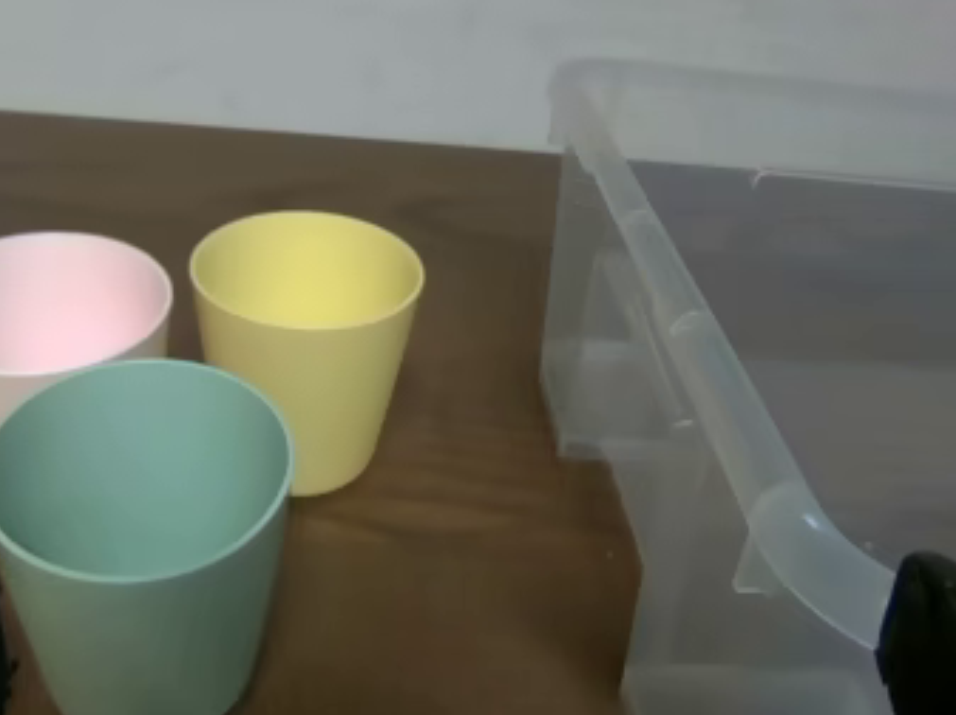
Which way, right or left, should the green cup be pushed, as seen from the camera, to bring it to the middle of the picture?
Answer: right
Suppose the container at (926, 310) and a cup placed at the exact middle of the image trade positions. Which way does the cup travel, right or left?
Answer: right
